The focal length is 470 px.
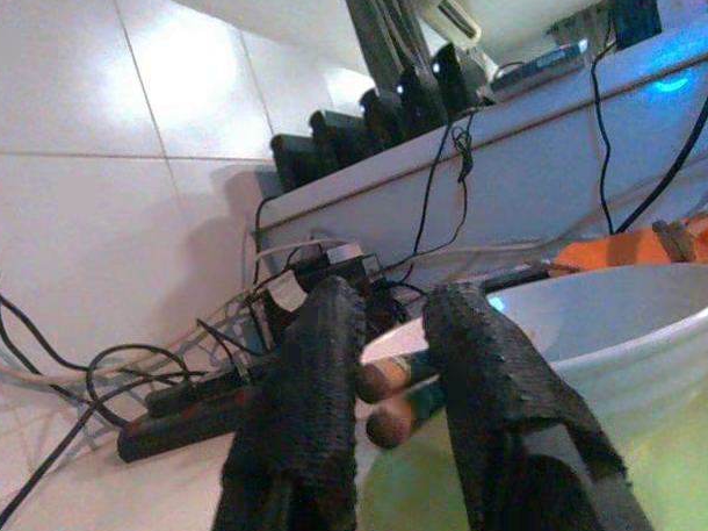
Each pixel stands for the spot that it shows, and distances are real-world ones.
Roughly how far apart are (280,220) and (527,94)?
15.55 inches

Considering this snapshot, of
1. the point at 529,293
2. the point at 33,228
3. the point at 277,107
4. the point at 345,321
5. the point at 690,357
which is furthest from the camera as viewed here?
the point at 277,107

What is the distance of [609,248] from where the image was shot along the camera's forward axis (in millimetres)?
418

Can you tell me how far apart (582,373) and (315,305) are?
92mm

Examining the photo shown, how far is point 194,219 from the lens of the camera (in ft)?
2.253

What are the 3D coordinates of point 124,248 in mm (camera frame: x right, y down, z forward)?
(-285, -21, 587)

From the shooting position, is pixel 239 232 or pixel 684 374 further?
pixel 239 232

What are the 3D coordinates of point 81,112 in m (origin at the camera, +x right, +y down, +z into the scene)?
(-0.344, -0.193, 0.596)

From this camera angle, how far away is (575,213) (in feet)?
1.845

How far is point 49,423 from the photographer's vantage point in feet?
1.530

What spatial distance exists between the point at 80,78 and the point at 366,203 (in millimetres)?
408

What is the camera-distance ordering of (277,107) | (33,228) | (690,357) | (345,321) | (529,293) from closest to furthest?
1. (345,321)
2. (690,357)
3. (529,293)
4. (33,228)
5. (277,107)

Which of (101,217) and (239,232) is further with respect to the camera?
(239,232)

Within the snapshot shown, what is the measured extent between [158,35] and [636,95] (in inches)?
26.76

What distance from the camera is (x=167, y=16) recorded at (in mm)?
770

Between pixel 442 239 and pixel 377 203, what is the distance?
0.348 ft

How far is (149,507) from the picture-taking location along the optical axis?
0.316 m

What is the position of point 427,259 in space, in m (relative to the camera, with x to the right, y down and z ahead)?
(0.105, -0.007, 0.674)

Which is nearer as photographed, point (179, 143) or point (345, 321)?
point (345, 321)

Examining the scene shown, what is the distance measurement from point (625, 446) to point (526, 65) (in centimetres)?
49.2

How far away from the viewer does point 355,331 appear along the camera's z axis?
0.088 metres

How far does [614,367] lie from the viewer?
0.465 ft

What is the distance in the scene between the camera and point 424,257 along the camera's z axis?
676 mm
